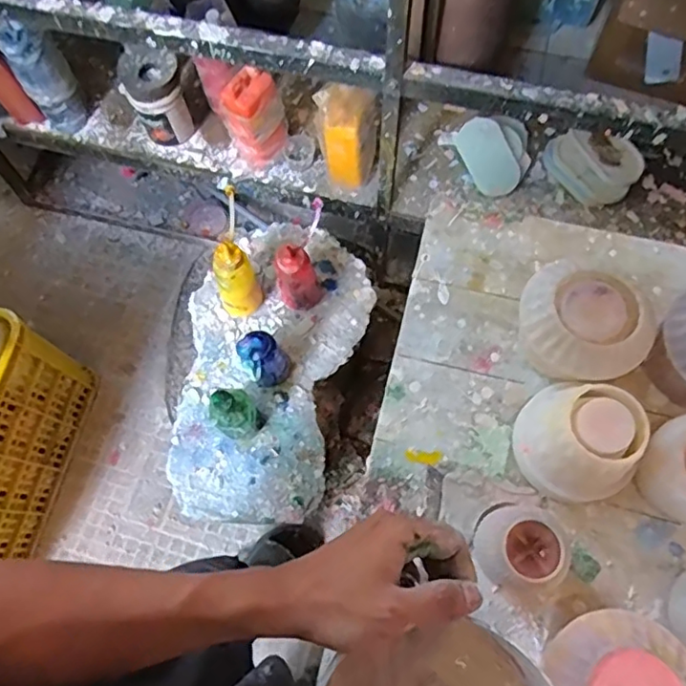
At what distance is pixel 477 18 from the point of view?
47.65 inches

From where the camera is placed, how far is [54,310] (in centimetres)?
151.5

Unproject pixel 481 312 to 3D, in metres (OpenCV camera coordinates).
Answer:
(0.159, -0.035, 0.675)

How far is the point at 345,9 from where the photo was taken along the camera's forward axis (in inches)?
63.07

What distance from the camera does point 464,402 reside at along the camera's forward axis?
645 millimetres

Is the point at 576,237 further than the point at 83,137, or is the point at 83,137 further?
the point at 83,137

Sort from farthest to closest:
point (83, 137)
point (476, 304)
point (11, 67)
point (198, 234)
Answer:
point (198, 234)
point (83, 137)
point (11, 67)
point (476, 304)

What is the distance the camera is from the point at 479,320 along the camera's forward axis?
0.67 meters

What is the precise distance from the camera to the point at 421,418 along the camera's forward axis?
64.0cm

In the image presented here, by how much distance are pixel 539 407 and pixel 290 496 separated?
0.53 m

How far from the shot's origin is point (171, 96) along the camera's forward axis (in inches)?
44.79

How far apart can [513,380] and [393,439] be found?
14.9 cm

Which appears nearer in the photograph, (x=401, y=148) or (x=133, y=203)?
(x=401, y=148)

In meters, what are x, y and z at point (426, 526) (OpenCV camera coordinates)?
(0.053, 0.117, 0.371)

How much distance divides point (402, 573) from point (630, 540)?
34.1 centimetres

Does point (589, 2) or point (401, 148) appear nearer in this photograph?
point (401, 148)

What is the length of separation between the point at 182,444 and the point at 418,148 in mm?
769

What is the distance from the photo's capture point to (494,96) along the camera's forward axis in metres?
0.89

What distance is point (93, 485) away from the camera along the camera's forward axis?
134.9cm

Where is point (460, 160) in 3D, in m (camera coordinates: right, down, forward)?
(0.247, -0.384, 1.232)

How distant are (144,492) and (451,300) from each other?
38.41 inches

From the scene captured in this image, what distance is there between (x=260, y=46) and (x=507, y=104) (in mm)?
401

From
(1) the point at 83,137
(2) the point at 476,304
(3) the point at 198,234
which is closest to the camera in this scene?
(2) the point at 476,304
